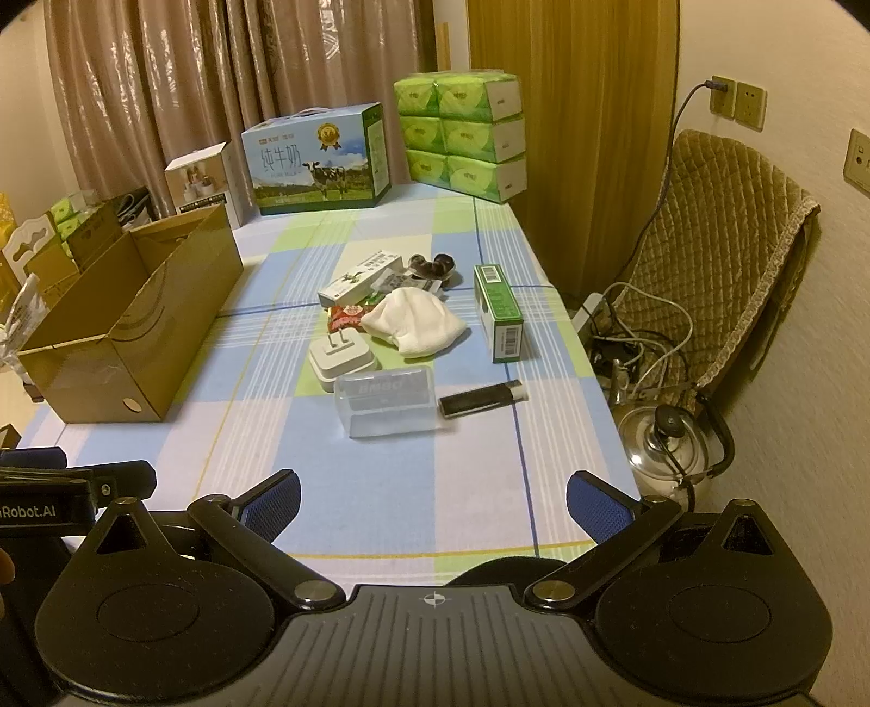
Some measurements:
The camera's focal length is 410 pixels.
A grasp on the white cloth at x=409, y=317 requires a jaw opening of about 0.085 meters.
